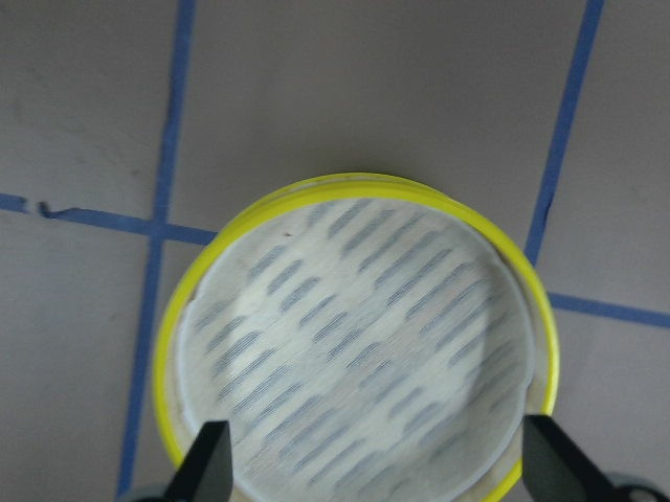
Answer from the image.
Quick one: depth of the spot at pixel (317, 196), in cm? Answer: Roughly 25 centimetres.
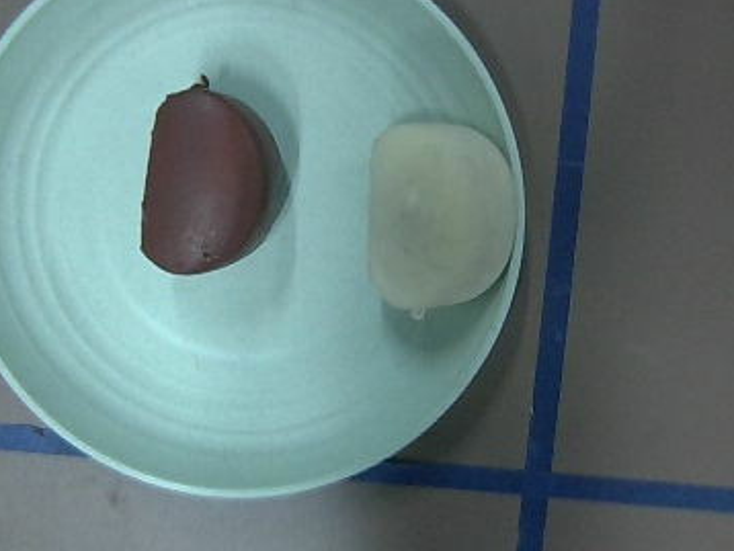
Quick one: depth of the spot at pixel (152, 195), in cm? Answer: Roughly 31 centimetres.
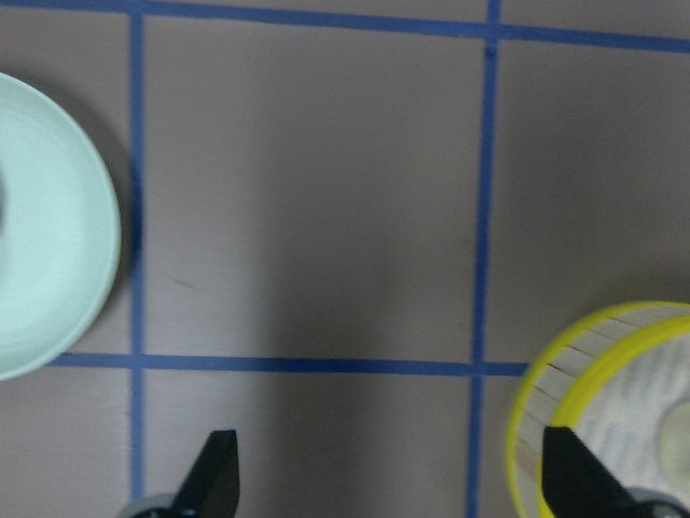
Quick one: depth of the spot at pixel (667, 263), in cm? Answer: Roughly 37 centimetres.
